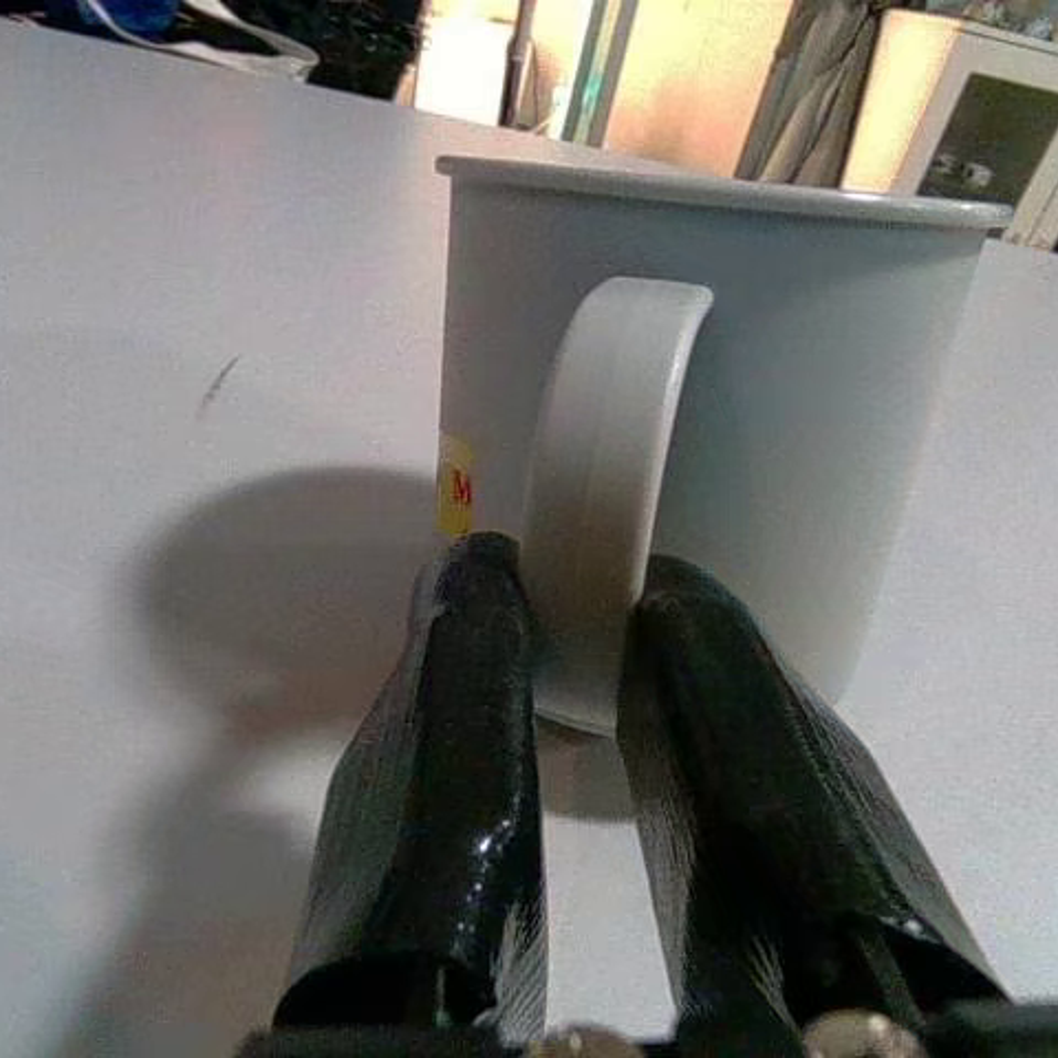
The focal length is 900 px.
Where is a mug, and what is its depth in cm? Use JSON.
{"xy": [702, 303], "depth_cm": 9.6}
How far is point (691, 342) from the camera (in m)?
0.090
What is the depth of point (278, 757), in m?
0.129
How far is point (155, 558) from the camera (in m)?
0.158
